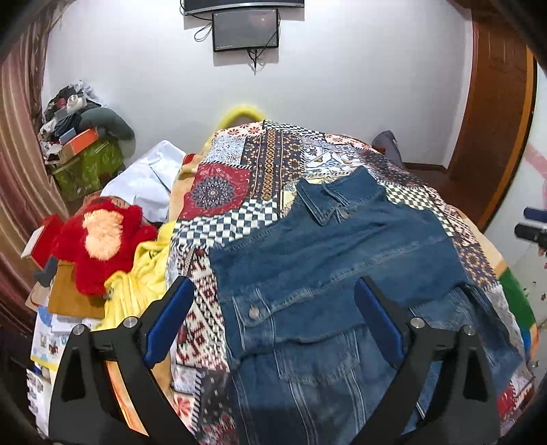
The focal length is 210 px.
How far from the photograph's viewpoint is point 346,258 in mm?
332

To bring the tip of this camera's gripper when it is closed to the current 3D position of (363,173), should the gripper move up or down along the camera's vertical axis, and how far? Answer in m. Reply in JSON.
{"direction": "up", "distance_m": 0.140}

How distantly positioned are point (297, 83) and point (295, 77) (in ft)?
0.149

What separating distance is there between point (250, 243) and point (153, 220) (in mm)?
393

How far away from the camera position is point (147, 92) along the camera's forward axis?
108.7 centimetres

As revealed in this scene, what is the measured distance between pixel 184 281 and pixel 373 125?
1819 millimetres

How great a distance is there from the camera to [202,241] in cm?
39.0

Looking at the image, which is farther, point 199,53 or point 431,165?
point 431,165

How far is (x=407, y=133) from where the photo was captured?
1534 millimetres

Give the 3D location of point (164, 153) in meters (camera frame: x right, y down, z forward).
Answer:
(-0.475, -0.288, 0.788)

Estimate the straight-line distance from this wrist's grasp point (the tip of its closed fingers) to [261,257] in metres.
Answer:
0.247

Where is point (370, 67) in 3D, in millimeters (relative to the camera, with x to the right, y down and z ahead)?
(710, -1128, 1137)

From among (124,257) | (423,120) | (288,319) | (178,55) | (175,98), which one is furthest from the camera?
(423,120)

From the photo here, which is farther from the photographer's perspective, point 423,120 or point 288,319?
point 423,120

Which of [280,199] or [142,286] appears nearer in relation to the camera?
[142,286]

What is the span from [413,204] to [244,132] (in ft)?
1.954

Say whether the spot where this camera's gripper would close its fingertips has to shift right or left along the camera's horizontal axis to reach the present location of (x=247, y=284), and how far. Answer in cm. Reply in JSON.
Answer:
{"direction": "left", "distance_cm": 4.5}

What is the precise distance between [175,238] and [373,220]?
1.280 ft

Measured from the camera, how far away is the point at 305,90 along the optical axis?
1.270m

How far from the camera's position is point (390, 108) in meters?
1.369

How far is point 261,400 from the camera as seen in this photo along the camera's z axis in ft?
0.657

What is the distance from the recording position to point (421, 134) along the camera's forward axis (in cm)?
153.5

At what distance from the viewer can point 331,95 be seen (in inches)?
51.19

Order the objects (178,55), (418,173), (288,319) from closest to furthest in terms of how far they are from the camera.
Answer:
(288,319) → (178,55) → (418,173)

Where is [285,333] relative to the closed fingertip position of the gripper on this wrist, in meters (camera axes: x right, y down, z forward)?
(0.016, 0.127, 0.140)

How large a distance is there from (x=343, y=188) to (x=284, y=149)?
286 mm

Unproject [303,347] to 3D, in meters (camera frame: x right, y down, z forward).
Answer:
(0.040, 0.178, 0.253)
